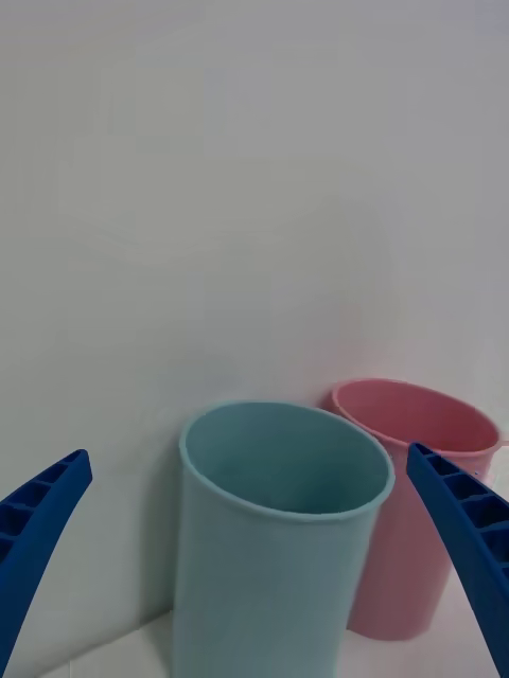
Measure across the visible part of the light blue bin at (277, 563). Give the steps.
Physical size ≈ 13.8 cm
Edges: (179, 538), (368, 545)
Size in pixels = √((368 - 179)² + (545 - 538)²) = 189 px
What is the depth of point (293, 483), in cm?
41.1
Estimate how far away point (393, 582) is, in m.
0.396
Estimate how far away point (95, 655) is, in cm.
37.2
